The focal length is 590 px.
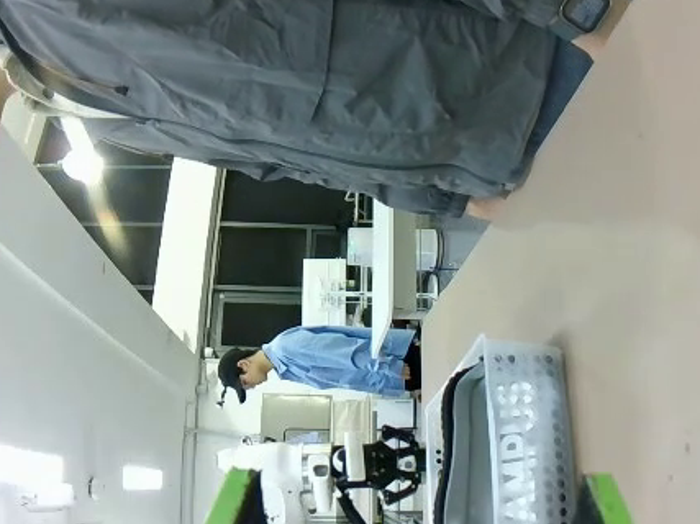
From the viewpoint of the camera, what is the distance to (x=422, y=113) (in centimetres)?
57.6

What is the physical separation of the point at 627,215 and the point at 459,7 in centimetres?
28.1

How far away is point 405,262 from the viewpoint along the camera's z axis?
1943mm

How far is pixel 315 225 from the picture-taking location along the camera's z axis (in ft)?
19.306

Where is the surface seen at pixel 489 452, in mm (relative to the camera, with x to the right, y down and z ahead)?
(119, 163, 478)

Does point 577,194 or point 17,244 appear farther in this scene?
point 17,244

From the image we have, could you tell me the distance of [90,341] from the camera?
11.485 feet

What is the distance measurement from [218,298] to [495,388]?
5484 millimetres

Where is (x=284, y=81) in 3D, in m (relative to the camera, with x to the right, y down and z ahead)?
(-0.065, -0.176, 0.556)

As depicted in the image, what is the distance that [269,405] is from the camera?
17.899 feet

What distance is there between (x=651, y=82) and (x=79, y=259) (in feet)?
11.503

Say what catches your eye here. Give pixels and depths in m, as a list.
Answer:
- basket (522, 462): 0.446 m

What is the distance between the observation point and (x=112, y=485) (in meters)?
3.626

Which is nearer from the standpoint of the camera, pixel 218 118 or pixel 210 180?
pixel 218 118

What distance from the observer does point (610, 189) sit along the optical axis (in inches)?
16.13

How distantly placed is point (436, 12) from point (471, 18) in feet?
0.114

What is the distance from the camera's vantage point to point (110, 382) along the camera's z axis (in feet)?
12.383

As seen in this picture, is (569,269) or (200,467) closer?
(569,269)
